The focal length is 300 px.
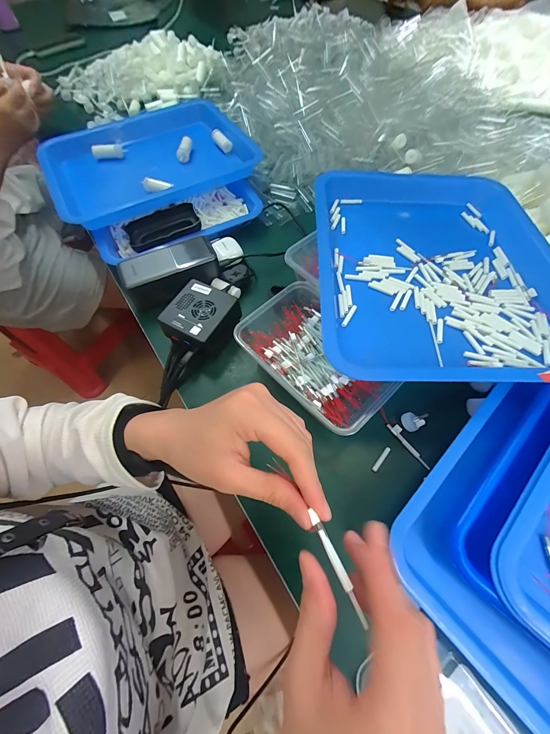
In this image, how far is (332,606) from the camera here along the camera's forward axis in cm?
15.3

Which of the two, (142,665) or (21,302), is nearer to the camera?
(142,665)

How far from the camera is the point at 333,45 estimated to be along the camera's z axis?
71.8cm

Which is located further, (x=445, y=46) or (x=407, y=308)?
(x=445, y=46)

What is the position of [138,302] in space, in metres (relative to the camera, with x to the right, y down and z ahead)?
(-0.189, -0.089, 0.410)

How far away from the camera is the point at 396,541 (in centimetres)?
24.1

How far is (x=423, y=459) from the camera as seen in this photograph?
0.318m

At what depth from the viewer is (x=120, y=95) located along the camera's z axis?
2.155 ft

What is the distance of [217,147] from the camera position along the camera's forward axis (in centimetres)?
54.2

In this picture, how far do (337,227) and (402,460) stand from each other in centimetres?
30.1

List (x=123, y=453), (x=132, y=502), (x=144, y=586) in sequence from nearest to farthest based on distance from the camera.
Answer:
(x=123, y=453), (x=144, y=586), (x=132, y=502)

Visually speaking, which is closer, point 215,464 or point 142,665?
point 215,464

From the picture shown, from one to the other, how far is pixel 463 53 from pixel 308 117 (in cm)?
44.1

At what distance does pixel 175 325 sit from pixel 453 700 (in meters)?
0.423

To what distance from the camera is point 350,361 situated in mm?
266

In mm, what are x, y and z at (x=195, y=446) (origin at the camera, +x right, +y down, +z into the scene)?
(-48, 48, 179)

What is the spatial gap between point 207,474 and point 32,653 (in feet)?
0.449

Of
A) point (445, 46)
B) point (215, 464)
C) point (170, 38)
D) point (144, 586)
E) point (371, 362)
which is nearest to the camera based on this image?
point (215, 464)

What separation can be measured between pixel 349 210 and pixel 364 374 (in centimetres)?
27.8

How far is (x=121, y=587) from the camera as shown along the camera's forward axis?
28.4 centimetres

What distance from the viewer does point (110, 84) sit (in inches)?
25.49

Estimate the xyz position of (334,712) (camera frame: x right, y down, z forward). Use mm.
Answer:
(27, 155, 133)

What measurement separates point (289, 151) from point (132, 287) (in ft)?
1.281
